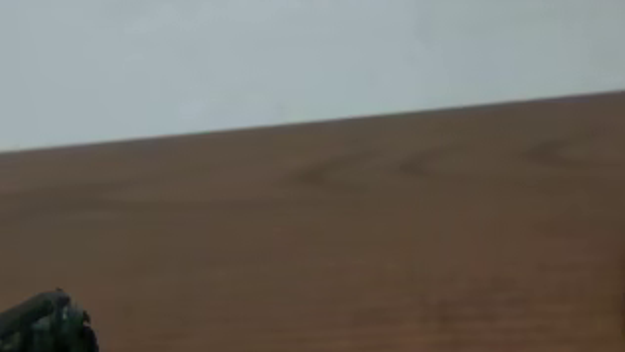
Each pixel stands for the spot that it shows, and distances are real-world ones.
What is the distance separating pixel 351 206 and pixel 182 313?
147mm

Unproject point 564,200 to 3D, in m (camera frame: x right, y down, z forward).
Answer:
(0.192, 0.019, 0.473)

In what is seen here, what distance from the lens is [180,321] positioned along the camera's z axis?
16.83 inches

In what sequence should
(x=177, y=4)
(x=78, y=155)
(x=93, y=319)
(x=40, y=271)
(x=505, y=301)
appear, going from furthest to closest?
(x=78, y=155)
(x=177, y=4)
(x=40, y=271)
(x=93, y=319)
(x=505, y=301)

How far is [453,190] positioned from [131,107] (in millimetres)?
322

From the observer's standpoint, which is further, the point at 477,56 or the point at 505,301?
the point at 477,56

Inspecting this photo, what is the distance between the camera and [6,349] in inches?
3.43

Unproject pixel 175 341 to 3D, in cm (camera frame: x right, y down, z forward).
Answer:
(-8.0, 9.8, 41.3)

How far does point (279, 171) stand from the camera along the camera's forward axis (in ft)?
1.865

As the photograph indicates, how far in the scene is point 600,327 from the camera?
36.5 cm

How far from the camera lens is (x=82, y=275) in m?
0.481

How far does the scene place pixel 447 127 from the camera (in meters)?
0.594

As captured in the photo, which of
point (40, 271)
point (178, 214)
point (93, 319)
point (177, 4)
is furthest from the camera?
point (177, 4)

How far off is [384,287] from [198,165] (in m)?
0.240

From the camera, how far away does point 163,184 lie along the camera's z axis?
0.572m

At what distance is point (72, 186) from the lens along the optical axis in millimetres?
593

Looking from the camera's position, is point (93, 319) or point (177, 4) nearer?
point (93, 319)

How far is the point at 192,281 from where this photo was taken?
0.458 meters

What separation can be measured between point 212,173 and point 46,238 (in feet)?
0.445

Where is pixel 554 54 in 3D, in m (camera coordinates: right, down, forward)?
(0.236, -0.118, 0.593)

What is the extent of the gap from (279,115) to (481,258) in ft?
0.904

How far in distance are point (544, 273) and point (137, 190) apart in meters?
0.341

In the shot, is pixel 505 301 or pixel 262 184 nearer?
pixel 505 301
